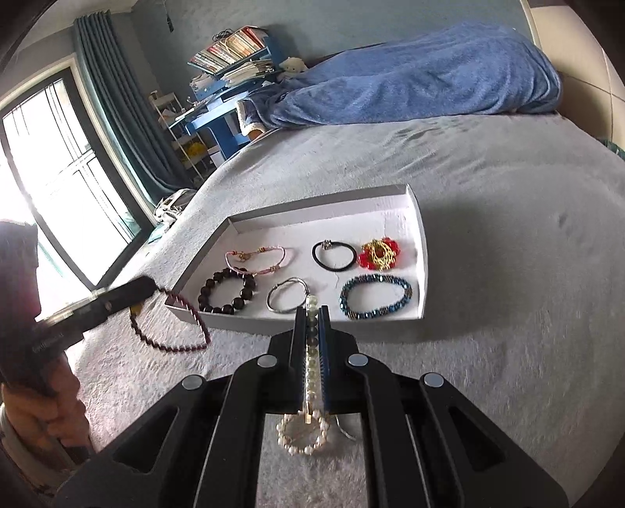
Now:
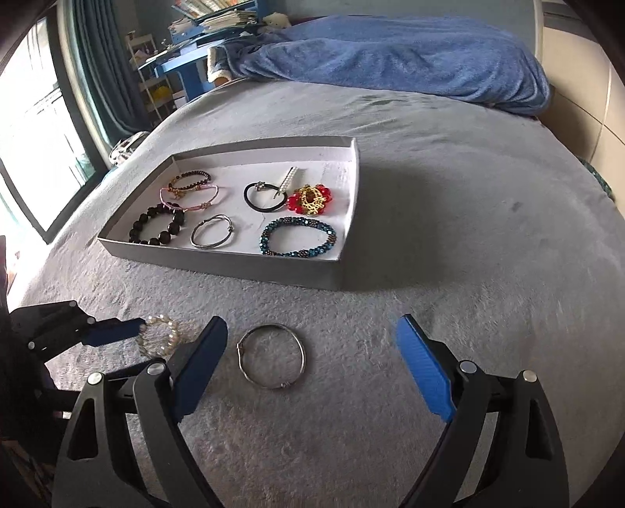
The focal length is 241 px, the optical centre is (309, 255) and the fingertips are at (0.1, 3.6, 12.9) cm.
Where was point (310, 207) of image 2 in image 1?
[381, 262]
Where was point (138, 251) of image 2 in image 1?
[213, 319]
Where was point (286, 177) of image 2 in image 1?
[350, 232]
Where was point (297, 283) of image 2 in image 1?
[382, 339]
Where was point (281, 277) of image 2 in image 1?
[366, 336]
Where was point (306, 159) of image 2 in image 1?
[365, 211]
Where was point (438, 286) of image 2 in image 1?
[507, 320]
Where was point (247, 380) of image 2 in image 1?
[345, 434]
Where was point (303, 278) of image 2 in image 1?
[388, 335]
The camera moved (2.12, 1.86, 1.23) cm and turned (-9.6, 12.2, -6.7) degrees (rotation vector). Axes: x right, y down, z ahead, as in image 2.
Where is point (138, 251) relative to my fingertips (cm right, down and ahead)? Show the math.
In image 1: (213, 319)
Lens distortion: too large to triangulate
Estimated depth ~ 19.6 cm
Right of the camera ~ -17.1 cm
Down from the camera ~ -0.4 cm
From the fingertips = (right, down, depth) - fingertips = (-17.1, -0.4, 19.6) - (0.1, 3.6, 12.9) = (-17.2, -4.0, 6.7) cm
Between the fingers? no
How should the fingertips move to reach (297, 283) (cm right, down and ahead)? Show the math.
In image 1: (382, 339)
Lens distortion: too large to triangulate
Estimated depth ~ 17.7 cm
Right of the camera = (x - centre x) * depth / focal length = (297 - 309) * 17.7 / 241 = -0.9 cm
Down from the camera = (y - centre y) * depth / focal length = (283 - 255) * 17.7 / 241 = 2.1 cm
From the fingertips = (right, down, depth) - fingertips = (-0.9, 2.1, 17.7) - (0.1, 3.6, 12.9) = (-1.0, -1.5, 4.8) cm
Between the fingers? no
